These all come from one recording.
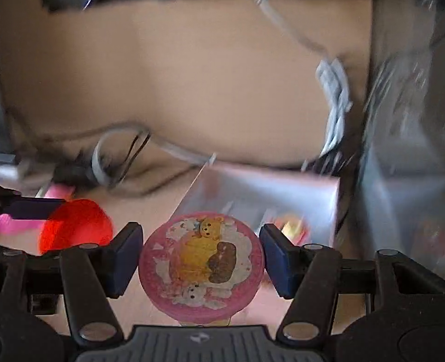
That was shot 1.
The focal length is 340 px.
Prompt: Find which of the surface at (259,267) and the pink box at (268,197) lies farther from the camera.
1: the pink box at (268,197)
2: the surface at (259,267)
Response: 1

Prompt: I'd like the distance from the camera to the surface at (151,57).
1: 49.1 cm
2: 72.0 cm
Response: 1

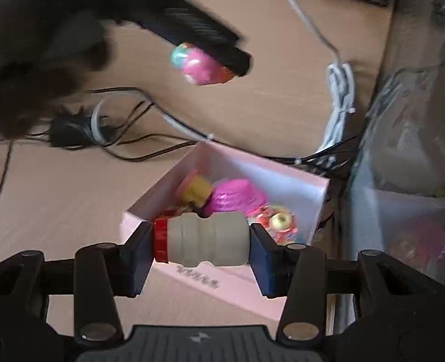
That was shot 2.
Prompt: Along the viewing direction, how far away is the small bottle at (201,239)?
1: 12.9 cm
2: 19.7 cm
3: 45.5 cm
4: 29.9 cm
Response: 1

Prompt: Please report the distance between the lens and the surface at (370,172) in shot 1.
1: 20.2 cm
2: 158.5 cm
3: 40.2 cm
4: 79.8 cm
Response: 3

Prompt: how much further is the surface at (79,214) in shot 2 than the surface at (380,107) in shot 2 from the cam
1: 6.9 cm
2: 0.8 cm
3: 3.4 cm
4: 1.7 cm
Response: 1

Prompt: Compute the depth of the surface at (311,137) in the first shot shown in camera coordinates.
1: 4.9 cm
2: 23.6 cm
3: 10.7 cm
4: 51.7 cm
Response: 4

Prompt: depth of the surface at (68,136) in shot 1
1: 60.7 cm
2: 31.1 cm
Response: 1

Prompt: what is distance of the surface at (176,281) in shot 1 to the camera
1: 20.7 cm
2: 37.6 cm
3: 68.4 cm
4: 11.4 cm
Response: 4

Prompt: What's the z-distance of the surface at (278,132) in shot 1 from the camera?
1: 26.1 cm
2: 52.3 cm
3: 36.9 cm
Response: 2

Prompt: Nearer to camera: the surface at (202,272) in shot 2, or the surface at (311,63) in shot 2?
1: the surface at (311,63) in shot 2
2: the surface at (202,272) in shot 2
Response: 2

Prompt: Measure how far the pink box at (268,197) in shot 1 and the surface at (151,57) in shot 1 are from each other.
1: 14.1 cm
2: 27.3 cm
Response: 2

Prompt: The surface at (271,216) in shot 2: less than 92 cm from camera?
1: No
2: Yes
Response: 2

